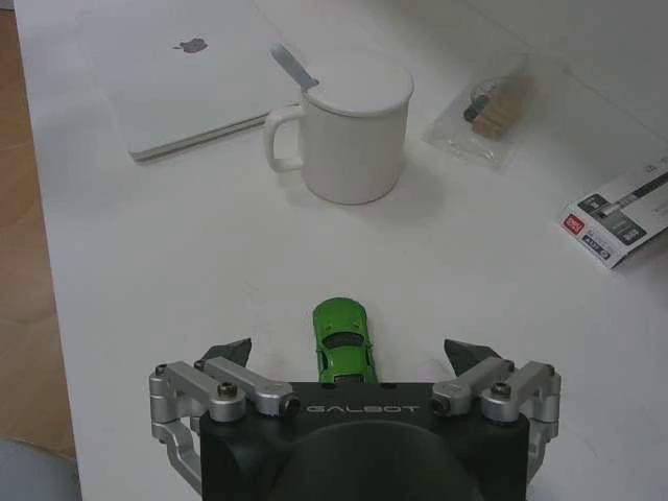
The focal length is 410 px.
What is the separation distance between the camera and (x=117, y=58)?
471 mm

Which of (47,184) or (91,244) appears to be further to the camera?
(47,184)

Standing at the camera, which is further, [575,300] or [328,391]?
[575,300]

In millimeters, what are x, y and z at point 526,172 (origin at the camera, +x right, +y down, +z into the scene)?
(183, -76, 383)

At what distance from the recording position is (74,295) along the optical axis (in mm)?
303

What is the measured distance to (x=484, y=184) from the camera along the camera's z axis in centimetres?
37.4

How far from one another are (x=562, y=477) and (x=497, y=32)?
516 mm

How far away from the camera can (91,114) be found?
1.383 feet

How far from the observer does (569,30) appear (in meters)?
0.462

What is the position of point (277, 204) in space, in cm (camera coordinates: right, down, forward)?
(-4.7, -4.3, 35.6)

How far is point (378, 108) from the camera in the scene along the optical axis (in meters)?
0.285

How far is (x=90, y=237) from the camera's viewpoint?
0.333 meters

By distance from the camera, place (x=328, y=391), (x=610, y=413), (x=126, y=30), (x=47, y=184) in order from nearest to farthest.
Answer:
(x=328, y=391) → (x=610, y=413) → (x=47, y=184) → (x=126, y=30)

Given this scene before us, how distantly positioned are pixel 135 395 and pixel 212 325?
0.065 meters

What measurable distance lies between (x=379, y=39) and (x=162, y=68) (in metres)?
0.267

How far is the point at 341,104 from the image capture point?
285mm

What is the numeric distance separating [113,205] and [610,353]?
15.97 inches
